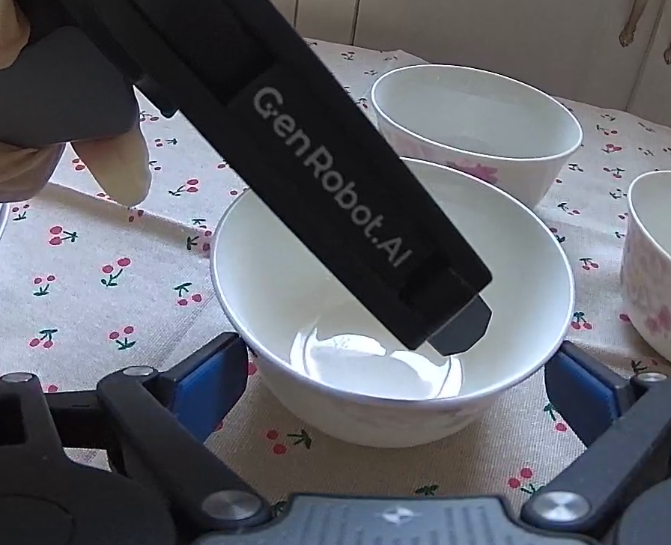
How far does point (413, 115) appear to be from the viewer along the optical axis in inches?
11.95

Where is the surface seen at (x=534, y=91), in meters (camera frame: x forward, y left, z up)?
(0.289, -0.112, 0.101)

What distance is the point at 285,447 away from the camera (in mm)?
174

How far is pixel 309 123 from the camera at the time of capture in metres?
0.07

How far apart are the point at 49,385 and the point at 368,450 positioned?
0.372 feet

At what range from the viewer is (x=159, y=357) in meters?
0.20

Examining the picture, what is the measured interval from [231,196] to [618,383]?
221 millimetres

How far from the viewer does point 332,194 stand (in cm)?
7.5

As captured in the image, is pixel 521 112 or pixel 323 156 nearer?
pixel 323 156

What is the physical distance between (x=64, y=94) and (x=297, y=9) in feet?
2.24

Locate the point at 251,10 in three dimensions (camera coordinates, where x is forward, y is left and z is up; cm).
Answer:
(6.6, 1.2, 3.3)

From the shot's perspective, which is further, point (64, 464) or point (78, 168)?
point (78, 168)

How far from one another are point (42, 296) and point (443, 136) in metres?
0.23

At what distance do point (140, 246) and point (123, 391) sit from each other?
165 millimetres

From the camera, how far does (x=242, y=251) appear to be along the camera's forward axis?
158 mm

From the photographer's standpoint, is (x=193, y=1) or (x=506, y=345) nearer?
(x=193, y=1)

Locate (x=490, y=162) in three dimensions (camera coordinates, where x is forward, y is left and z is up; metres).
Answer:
(0.225, -0.065, 0.046)

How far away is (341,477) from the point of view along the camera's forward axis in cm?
16.7

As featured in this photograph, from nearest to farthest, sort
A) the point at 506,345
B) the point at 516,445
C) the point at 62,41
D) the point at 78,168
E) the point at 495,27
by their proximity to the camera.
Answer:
the point at 62,41, the point at 506,345, the point at 516,445, the point at 78,168, the point at 495,27

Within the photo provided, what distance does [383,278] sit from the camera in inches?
3.20

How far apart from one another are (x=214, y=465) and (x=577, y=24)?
688mm

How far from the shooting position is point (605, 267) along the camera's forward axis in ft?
0.82

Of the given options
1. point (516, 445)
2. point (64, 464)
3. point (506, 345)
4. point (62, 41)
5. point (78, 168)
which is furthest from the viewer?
point (78, 168)
